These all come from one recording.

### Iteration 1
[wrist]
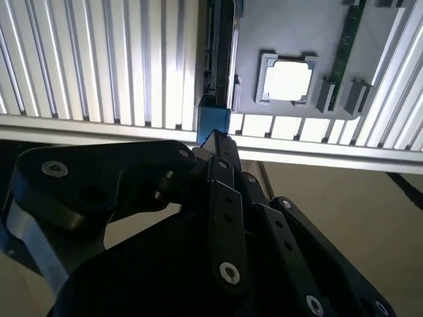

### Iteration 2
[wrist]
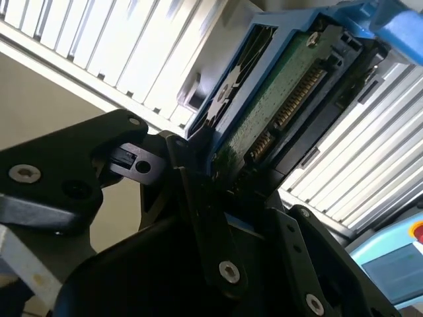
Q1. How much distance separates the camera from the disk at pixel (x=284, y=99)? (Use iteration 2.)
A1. 10.1 centimeters

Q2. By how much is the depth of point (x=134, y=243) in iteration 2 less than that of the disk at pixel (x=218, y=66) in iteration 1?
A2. 8.6 centimeters

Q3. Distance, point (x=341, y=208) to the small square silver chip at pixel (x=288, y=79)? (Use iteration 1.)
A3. 143.5 centimeters

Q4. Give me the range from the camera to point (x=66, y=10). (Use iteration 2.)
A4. 30.3 centimeters

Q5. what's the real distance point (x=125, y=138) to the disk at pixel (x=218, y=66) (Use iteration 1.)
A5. 24.5 centimeters

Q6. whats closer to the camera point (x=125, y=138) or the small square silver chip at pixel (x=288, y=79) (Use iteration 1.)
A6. the small square silver chip at pixel (x=288, y=79)

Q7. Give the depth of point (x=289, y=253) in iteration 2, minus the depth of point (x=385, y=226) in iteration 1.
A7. -149.5 centimeters

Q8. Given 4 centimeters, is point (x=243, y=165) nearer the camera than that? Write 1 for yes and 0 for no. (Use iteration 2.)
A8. 0

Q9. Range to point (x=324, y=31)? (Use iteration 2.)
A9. 9.8 centimeters

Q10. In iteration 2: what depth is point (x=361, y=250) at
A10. 42.7 centimeters

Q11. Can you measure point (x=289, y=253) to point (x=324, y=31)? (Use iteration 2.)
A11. 8.1 centimeters

